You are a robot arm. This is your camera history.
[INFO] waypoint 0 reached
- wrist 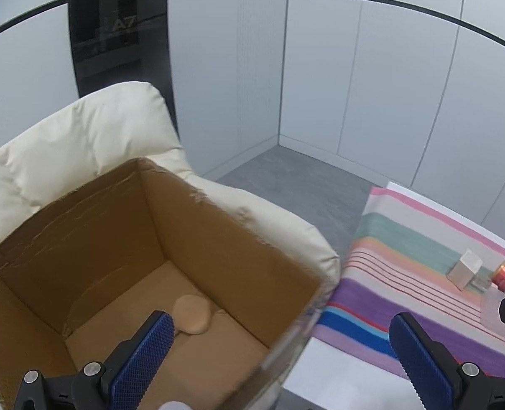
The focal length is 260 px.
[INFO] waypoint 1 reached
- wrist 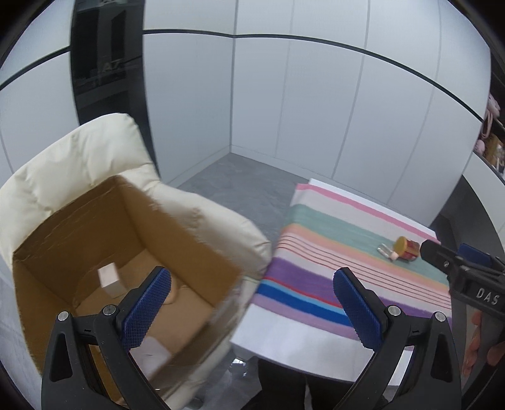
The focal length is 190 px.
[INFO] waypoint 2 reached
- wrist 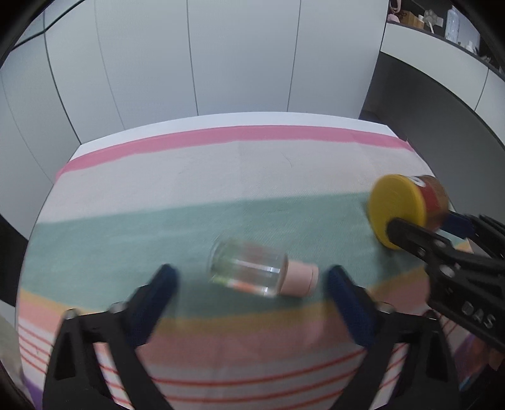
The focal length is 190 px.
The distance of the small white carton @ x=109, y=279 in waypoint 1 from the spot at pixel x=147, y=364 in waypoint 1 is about 18.3 centimeters.
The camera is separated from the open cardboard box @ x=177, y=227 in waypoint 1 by 22.3 centimeters.
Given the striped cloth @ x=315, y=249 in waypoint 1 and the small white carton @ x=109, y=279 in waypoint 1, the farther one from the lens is the striped cloth.
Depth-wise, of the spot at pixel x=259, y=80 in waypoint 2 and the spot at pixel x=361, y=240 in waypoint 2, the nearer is the spot at pixel x=361, y=240 in waypoint 2.
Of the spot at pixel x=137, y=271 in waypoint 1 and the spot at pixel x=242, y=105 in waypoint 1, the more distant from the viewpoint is the spot at pixel x=242, y=105 in waypoint 1.
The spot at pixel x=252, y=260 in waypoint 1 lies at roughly 37.7 centimeters from the camera.
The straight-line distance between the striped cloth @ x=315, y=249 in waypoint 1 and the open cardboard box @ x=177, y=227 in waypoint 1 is 31.4 centimeters.
